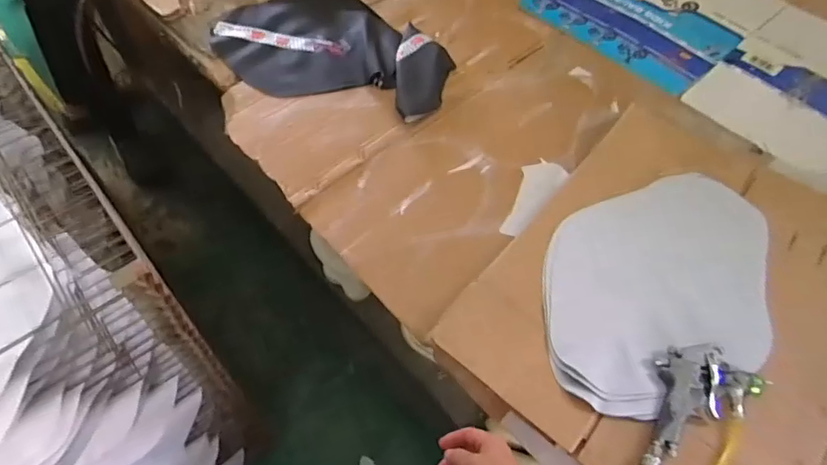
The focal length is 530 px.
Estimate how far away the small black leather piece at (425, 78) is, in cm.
107.6
